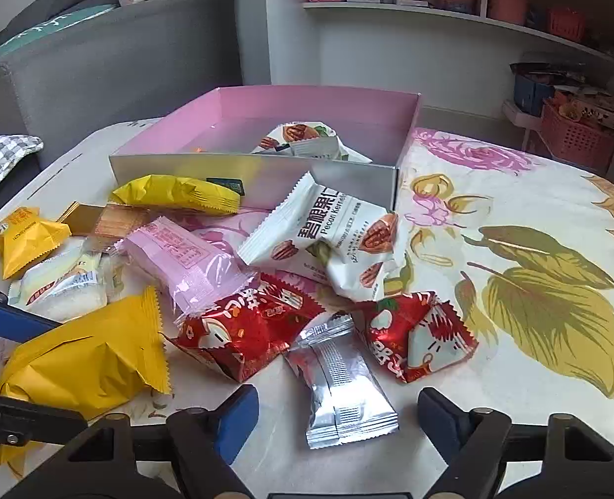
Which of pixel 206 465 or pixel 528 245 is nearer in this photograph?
pixel 206 465

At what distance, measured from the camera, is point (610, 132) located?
1.986ft

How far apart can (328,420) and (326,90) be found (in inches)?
14.06

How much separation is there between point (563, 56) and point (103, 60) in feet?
3.962

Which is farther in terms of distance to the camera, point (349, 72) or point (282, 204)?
point (349, 72)

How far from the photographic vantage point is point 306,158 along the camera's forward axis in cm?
23.5

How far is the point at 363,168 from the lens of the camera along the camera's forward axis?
22.6cm

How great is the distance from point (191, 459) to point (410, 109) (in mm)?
383

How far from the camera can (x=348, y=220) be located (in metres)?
0.189

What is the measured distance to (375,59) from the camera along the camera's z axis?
1.081 m

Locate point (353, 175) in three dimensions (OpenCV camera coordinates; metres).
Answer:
(0.029, -0.048, 0.231)

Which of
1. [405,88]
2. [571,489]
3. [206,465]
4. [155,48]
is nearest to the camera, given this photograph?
[571,489]

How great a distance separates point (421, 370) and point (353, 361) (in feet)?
0.101

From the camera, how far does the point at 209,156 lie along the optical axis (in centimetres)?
25.7

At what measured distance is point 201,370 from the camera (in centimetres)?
16.9

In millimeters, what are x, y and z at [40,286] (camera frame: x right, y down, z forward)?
(-197, 18, 218)

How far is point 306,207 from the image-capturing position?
204 millimetres

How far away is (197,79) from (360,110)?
70.9cm

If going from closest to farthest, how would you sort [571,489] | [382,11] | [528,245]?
[571,489] → [528,245] → [382,11]

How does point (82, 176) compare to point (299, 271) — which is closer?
point (299, 271)

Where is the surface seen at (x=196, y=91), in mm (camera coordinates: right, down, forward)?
(-309, -444, 922)

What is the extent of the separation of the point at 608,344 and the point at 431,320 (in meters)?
0.128

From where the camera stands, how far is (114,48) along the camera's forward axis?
603 millimetres
